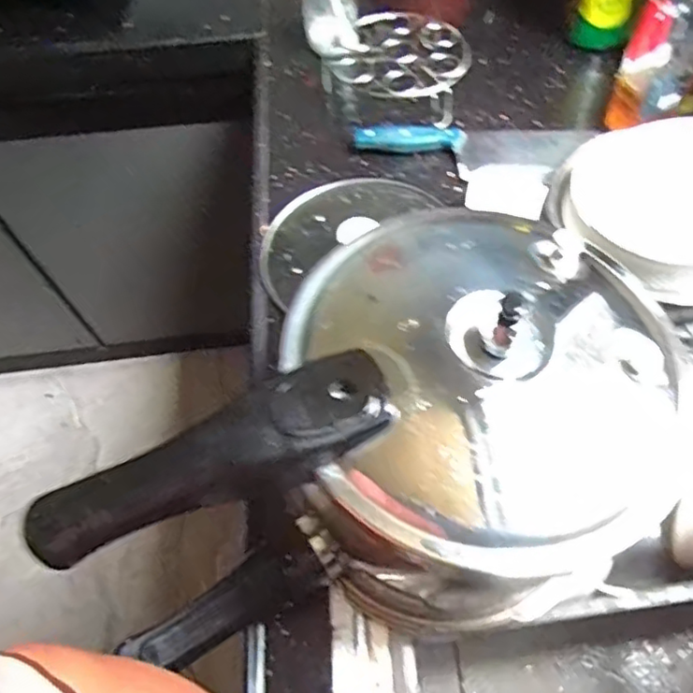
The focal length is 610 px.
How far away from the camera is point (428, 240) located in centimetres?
41.9

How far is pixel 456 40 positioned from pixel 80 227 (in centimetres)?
85.7

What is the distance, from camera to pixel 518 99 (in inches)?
29.81

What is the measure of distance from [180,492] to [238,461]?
3.2 cm

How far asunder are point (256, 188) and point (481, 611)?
48.5 cm

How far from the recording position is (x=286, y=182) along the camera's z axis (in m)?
0.706

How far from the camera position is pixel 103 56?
872 mm

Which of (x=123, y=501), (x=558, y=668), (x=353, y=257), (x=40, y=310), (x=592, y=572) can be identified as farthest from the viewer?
(x=40, y=310)

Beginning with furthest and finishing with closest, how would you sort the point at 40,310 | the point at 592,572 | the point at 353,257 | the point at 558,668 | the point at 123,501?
1. the point at 40,310
2. the point at 558,668
3. the point at 592,572
4. the point at 353,257
5. the point at 123,501

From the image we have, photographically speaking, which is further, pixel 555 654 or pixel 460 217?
pixel 555 654

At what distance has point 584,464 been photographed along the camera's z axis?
46.8cm

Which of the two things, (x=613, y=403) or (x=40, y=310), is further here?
(x=40, y=310)

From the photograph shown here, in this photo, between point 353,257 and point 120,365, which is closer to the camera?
point 353,257

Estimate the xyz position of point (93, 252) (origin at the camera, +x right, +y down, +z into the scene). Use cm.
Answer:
(-52.0, -19.8, 133.6)

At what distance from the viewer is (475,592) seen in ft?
1.493

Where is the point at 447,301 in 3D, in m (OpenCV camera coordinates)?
(0.066, -0.029, 0.386)

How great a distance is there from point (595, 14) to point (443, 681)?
0.798m

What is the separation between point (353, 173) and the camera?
686 mm

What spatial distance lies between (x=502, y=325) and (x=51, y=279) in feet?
4.151

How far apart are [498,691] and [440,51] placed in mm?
714

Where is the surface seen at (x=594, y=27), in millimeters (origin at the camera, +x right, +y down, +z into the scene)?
(323, -416, 754)

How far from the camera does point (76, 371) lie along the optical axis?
1531mm

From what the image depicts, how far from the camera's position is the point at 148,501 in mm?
326
